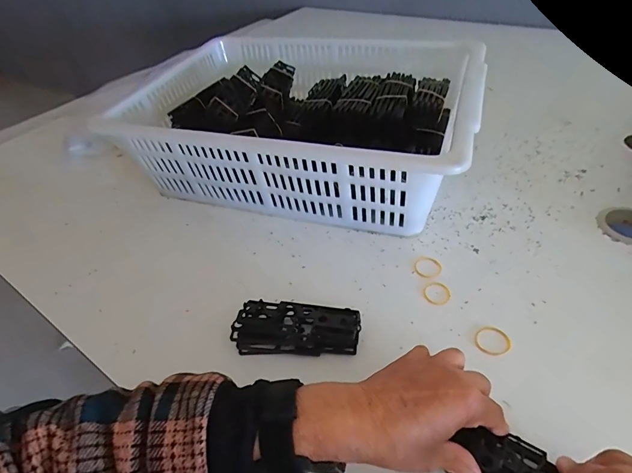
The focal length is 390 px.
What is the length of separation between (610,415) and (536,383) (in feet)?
0.188

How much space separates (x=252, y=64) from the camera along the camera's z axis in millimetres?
780

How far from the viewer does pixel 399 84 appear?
61.4 cm

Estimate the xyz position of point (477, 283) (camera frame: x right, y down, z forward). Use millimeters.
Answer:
(183, 53, 441)

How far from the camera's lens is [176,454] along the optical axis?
232 mm

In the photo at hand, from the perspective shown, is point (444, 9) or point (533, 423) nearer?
point (533, 423)

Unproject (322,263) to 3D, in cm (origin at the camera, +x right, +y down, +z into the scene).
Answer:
(0.9, 3.4, 49.1)

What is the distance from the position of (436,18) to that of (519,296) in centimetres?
122.8

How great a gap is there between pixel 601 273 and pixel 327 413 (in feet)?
1.210

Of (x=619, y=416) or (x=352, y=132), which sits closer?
(x=619, y=416)

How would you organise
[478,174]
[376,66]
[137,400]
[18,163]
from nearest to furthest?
[137,400]
[478,174]
[376,66]
[18,163]

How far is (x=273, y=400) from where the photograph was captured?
0.823 ft

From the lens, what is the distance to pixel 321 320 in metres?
0.397

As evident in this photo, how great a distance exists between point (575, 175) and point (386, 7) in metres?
1.052

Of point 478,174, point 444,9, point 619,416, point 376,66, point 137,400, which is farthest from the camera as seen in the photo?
point 444,9

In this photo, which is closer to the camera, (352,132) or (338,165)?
(338,165)

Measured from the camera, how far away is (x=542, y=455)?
294 millimetres

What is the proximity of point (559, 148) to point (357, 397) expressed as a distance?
574mm

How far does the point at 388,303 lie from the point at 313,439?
21.8cm

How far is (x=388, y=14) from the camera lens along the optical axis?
1.358m

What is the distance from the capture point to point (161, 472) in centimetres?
23.1

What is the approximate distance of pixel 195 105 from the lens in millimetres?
588

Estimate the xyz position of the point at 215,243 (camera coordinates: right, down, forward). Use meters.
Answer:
(-0.142, 0.010, 0.552)
